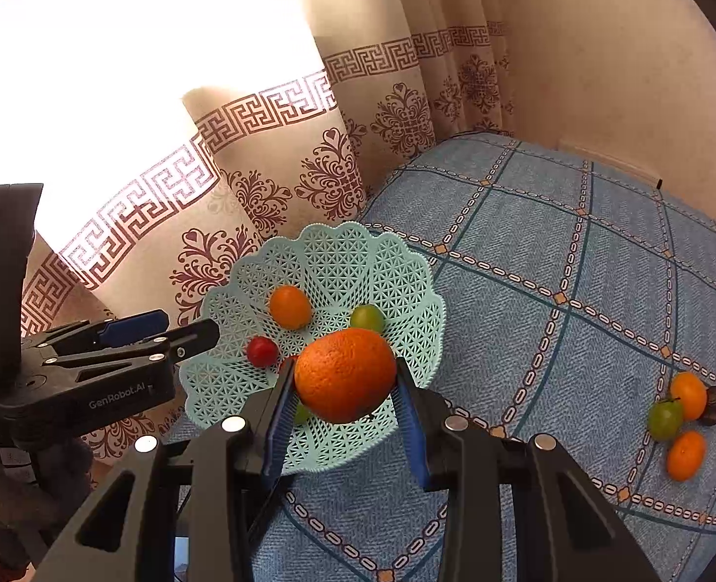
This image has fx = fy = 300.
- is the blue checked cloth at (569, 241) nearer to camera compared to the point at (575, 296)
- no
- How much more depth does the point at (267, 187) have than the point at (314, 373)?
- 0.28m
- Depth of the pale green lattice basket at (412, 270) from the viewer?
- 0.23m
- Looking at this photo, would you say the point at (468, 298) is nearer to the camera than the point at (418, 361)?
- no
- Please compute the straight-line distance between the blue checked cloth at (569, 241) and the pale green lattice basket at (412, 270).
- 0.18m
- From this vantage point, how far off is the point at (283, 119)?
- 0.29m
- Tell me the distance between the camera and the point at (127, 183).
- 0.19m
